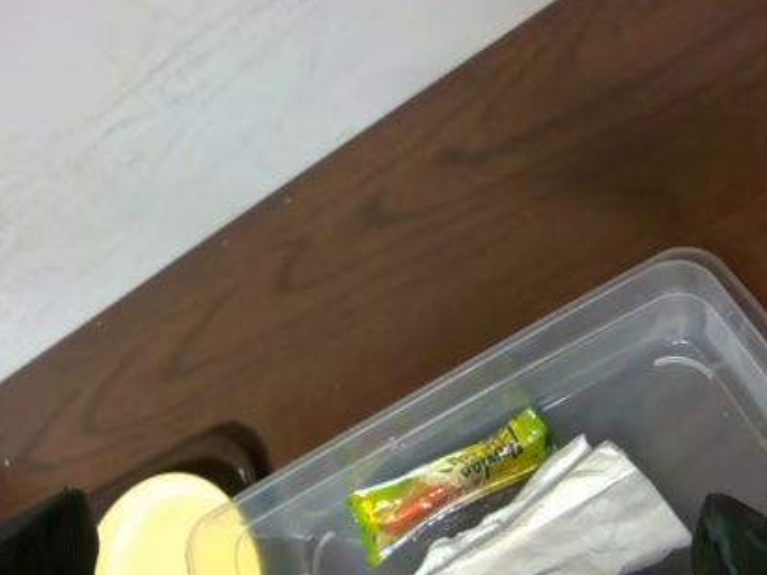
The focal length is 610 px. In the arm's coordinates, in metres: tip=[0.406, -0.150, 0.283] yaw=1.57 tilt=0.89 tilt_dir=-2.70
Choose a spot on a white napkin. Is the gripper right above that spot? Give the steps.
White napkin: at (588, 525)
Spot straight below the gripper: (621, 548)
Error right in the image ≈ -0.015 m
Error up in the image ≈ 0.011 m
Image right, in the arm's axes = (cos(yaw), sin(yaw)) = (cos(1.57), sin(1.57)) = (0.001, 1.000)
Image up, in the arm's axes = (-sin(yaw), cos(yaw)) = (-1.000, 0.001)
Move = error right * image right + error up * image up = -0.015 * (0.001, 1.000) + 0.011 * (-1.000, 0.001) = (-0.011, -0.015) m
Target = tip + move = (0.406, -0.150) + (-0.011, -0.015) = (0.395, -0.165) m
Length of the move = sqrt((-0.011)^2 + (-0.015)^2) = 0.019 m
Lined up (within 0.02 m)? 0.019 < 0.02, so yes
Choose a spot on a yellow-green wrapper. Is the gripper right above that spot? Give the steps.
Yellow-green wrapper: at (486, 467)
Spot straight below the gripper: (621, 548)
Error right in the image ≈ -0.070 m
Error up in the image ≈ 0.044 m
Image right, in the arm's axes = (cos(yaw), sin(yaw)) = (cos(1.57), sin(1.57)) = (0.001, 1.000)
Image up, in the arm's axes = (-sin(yaw), cos(yaw)) = (-1.000, 0.001)
Move = error right * image right + error up * image up = -0.070 * (0.001, 1.000) + 0.044 * (-1.000, 0.001) = (-0.044, -0.070) m
Target = tip + move = (0.406, -0.150) + (-0.044, -0.070) = (0.362, -0.220) m
Length of the move = sqrt((-0.044)^2 + (-0.070)^2) = 0.083 m
Lined up (within 0.02 m)? 0.083 >= 0.02, so no
